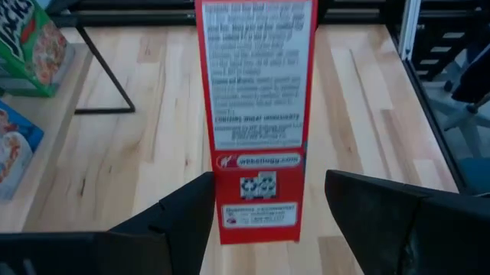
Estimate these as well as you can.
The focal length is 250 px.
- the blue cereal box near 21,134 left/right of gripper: Left.
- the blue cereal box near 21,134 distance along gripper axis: 11.0 cm.
